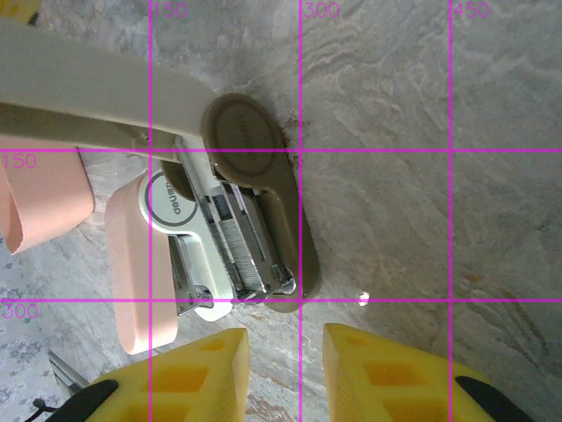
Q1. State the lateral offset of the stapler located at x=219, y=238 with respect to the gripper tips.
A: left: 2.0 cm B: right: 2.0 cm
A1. A

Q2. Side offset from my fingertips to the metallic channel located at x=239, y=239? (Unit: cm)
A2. left: 1.4 cm

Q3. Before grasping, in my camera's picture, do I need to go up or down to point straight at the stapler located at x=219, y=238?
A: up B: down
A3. A

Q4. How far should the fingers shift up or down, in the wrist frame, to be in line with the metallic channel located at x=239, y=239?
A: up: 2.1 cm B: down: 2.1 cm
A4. A

